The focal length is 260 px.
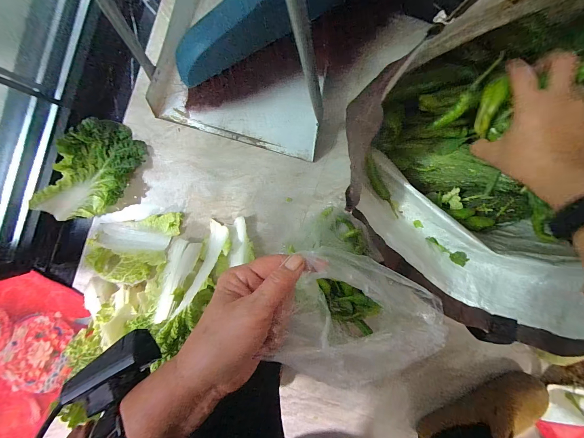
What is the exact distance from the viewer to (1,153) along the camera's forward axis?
0.483 meters

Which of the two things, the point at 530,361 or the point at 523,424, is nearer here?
the point at 523,424

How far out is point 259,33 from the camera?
37.4 centimetres

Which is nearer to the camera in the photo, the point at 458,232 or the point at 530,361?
the point at 458,232

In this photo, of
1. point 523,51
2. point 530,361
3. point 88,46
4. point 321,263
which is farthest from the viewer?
point 530,361

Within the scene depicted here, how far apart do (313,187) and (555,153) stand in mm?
327

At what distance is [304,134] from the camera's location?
0.491 metres

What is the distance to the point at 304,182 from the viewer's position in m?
0.501

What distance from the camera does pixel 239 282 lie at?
21.9cm

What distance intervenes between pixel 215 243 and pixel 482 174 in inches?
17.78

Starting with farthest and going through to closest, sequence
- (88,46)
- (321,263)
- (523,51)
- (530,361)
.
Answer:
1. (530,361)
2. (88,46)
3. (523,51)
4. (321,263)

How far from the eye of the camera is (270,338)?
0.748ft

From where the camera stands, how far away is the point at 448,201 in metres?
0.415

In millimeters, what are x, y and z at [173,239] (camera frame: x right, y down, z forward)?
(-234, 40, 514)

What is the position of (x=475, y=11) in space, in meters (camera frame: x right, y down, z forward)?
(0.186, -0.211, 0.265)

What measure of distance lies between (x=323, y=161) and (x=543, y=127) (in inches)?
12.00

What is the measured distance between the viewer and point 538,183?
0.266 metres

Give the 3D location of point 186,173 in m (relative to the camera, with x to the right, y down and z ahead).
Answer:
(-0.204, -0.088, 0.503)

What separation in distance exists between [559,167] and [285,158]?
0.371 metres

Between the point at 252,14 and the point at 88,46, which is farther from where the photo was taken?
the point at 88,46

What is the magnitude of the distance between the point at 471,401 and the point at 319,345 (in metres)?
0.418

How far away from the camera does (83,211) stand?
0.500 meters

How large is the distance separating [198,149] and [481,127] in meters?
0.455
